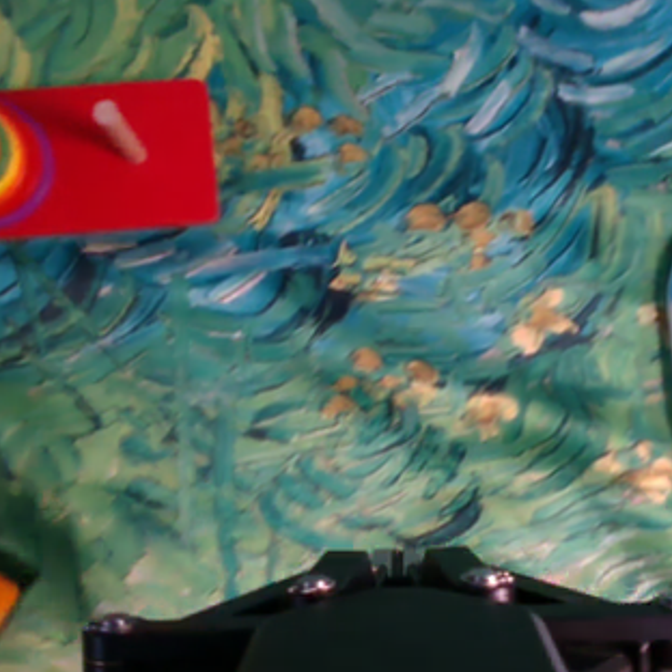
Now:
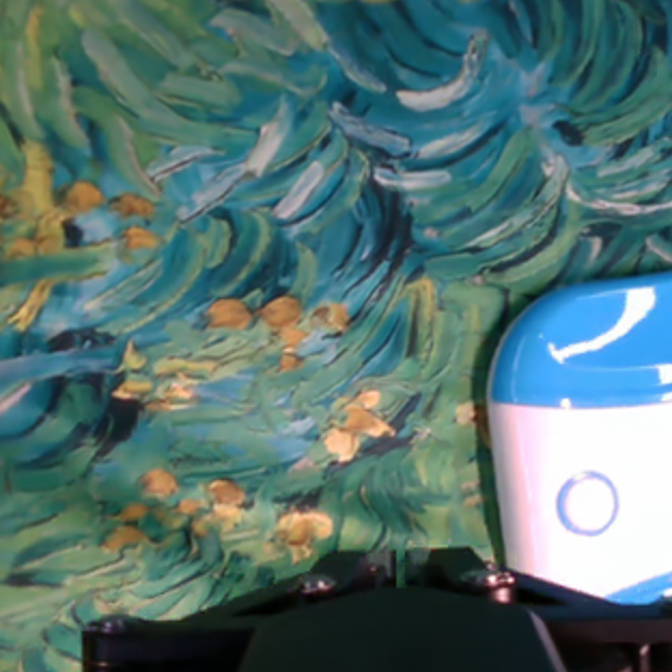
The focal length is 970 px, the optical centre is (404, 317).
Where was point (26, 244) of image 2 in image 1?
[262, 159]
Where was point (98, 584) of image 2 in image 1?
[318, 444]
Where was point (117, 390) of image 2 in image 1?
[333, 282]
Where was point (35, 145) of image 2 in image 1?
[269, 77]
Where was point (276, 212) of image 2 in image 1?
[468, 128]
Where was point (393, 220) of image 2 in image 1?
[576, 133]
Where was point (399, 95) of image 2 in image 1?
[583, 16]
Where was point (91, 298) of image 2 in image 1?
[313, 203]
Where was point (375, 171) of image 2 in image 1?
[559, 87]
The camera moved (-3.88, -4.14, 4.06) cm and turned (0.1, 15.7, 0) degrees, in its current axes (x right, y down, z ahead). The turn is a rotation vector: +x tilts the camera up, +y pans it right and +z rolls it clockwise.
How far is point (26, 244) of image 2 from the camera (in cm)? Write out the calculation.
Same point in image 1: (262, 159)
Lens distortion: small
With the camera's turn undone = (262, 159) rotated by (-0.1, -15.7, 0) degrees = (-28, 148)
Shift in y = 148 − 244 = -96 px
Pixels from centre = 148 − 317 = -169 px
Depth = (focal length × move down − pixels from centre × move ahead) / shift = (970 × (-4.14) − (-169) × 4.06) / (-96) = (-4015.8 − (-686.14)) / (-96) = -3329.66 / (-96) = 34.7 cm
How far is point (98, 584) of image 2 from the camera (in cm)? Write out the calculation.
Same point in image 1: (318, 444)
Lens distortion: small
With the camera's turn undone = (318, 444) rotated by (-0.1, -15.7, 0) degrees = (36, 454)
Shift in y = 454 − 584 = -130 px
Pixels from centre = 454 − 317 = 137 px
Depth = (focal length × move down − pixels from centre × move ahead) / shift = (970 × (-4.14) − 137 × 4.06) / (-130) = (-4015.8 − 556.22) / (-130) = -4572.02 / (-130) = 35.2 cm
